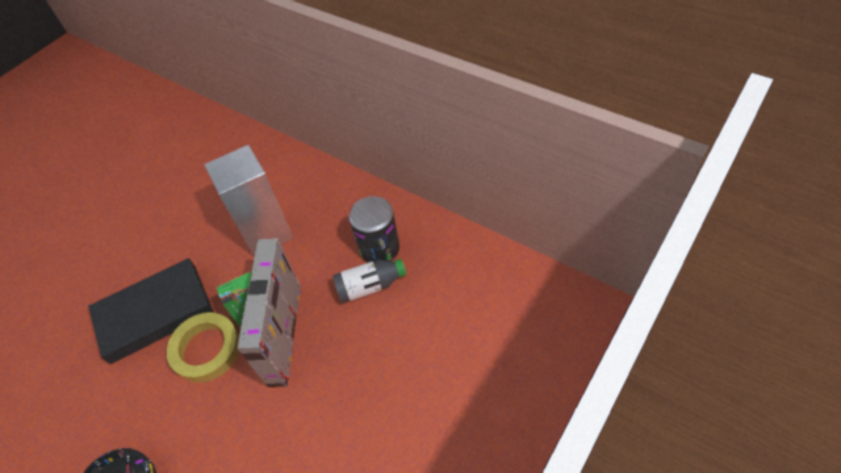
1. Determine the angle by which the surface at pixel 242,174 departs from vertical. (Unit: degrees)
89 deg
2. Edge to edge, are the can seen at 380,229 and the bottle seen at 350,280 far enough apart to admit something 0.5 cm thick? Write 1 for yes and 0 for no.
1
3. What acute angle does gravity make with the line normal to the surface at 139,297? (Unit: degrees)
0 deg
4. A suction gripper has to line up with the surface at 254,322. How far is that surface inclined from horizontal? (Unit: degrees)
0 deg
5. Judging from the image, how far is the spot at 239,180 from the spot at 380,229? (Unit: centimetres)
23.7 cm
